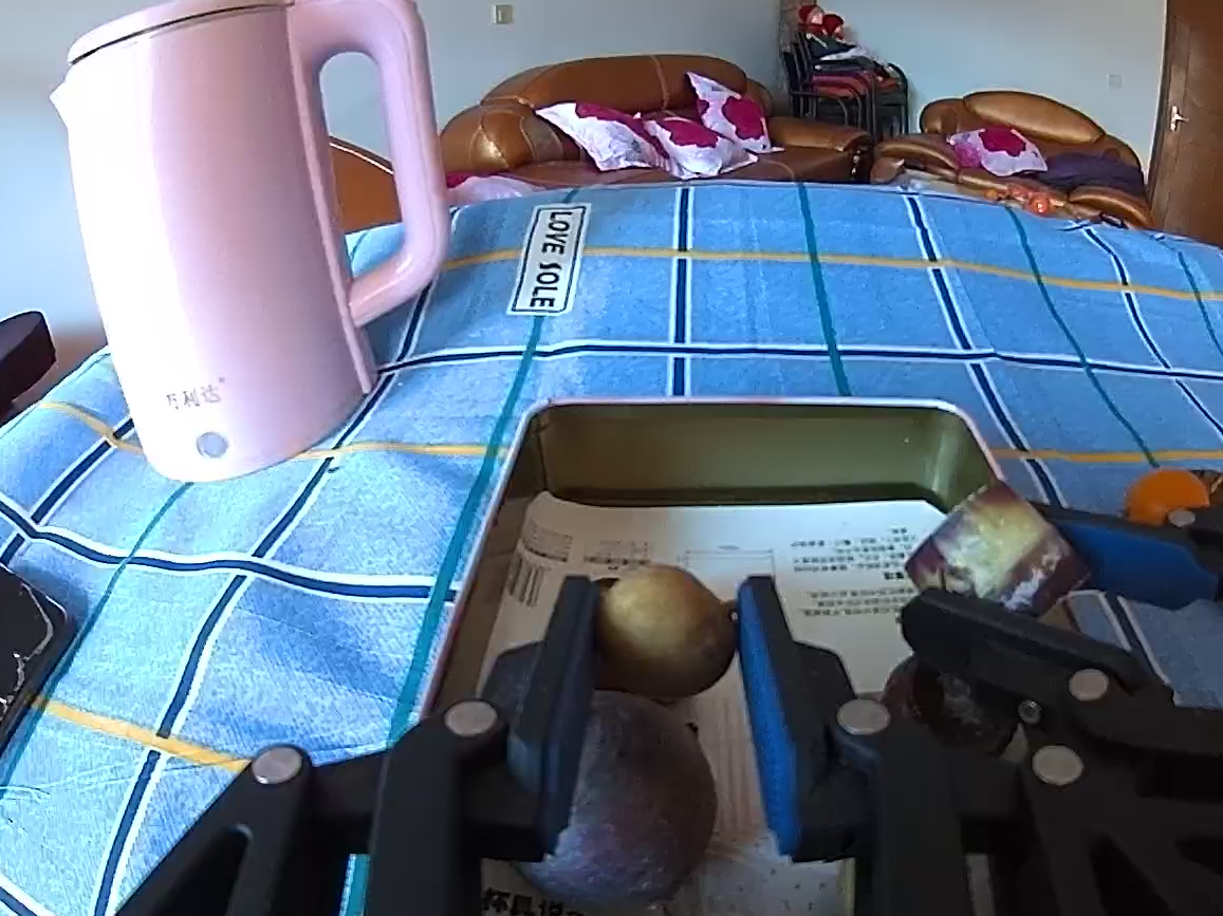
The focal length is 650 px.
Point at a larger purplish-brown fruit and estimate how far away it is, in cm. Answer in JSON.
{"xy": [627, 810], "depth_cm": 10.3}
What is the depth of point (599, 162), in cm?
209.4
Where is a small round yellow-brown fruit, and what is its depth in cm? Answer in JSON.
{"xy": [664, 633], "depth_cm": 10.5}
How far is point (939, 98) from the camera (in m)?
3.503
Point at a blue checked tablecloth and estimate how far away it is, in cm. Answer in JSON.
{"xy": [791, 303], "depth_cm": 34.5}
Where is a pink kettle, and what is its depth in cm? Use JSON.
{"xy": [230, 240], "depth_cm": 21.7}
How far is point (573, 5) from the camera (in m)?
2.473
